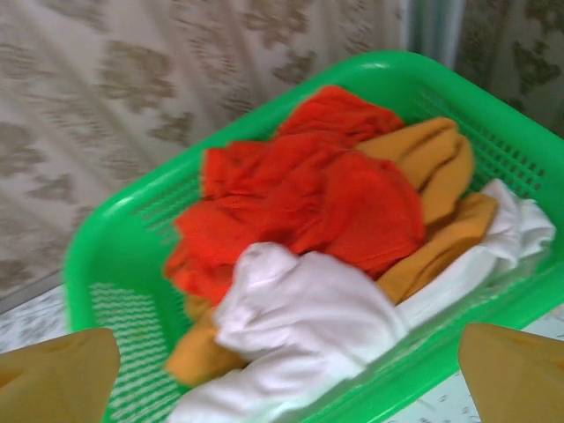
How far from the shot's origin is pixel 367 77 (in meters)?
0.34

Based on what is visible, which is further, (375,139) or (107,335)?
(375,139)

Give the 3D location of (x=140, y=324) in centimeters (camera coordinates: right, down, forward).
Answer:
(-12.8, 10.1, 30.4)

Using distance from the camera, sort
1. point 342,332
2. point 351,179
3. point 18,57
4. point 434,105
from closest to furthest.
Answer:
1. point 342,332
2. point 351,179
3. point 18,57
4. point 434,105

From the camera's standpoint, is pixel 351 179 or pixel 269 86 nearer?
pixel 351 179

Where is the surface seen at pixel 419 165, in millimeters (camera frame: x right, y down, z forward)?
(105, -36, 267)

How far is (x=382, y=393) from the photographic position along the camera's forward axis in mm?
187

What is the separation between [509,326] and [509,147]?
0.14 m

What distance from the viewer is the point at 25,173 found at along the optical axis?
0.33 meters

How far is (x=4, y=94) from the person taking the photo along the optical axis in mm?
277

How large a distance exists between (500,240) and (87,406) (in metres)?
0.23

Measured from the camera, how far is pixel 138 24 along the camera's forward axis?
27.5 centimetres

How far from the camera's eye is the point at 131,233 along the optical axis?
333 millimetres

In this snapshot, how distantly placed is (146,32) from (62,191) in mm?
195

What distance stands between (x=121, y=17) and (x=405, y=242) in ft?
0.90

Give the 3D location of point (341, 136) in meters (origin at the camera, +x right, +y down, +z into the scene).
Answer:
(0.050, -0.065, 0.300)

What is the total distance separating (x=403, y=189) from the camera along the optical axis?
240mm

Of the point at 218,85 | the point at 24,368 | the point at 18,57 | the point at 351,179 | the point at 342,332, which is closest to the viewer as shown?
the point at 24,368

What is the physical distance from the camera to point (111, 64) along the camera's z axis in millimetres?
290

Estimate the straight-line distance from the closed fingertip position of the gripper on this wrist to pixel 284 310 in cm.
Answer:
13.9

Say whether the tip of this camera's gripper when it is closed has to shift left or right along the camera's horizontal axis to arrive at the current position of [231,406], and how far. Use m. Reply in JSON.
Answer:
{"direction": "left", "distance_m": 0.033}

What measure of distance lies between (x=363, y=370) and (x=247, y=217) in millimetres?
145

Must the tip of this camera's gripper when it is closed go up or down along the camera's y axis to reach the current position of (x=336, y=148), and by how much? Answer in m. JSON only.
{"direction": "up", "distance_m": 0.083}

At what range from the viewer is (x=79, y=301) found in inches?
10.71

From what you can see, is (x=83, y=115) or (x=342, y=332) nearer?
(x=342, y=332)

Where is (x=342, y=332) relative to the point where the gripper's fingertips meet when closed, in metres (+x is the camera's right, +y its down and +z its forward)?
(0.034, 0.039, 0.118)

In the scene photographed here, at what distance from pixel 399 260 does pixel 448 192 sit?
0.07m
